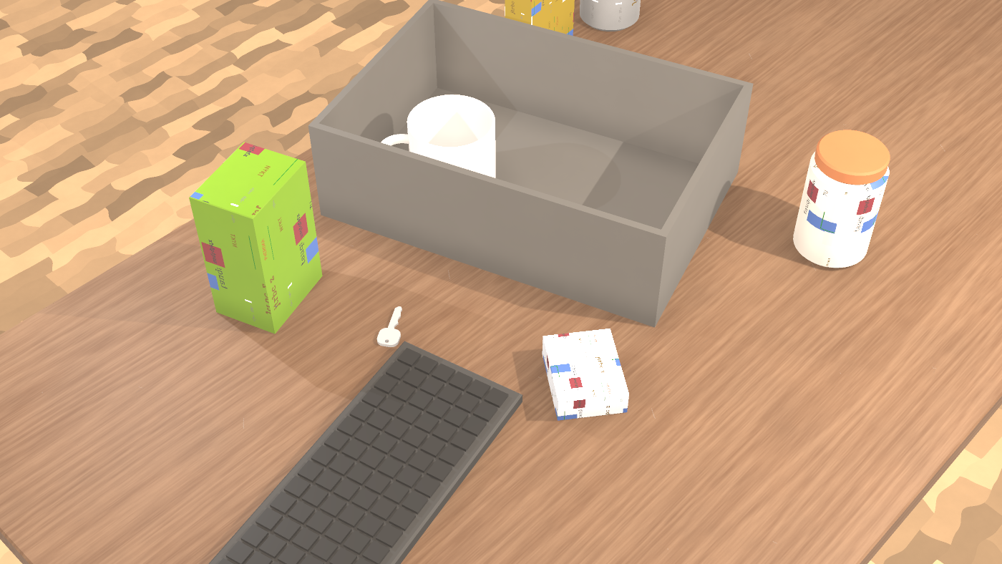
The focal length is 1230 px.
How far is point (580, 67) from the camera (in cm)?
135.6
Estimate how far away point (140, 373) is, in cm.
115.8
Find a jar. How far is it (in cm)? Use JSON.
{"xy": [842, 198], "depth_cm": 118.5}
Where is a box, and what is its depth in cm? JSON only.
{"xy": [258, 236], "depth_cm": 110.4}
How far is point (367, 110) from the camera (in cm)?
132.2
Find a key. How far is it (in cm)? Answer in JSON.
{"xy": [390, 331], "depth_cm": 119.1}
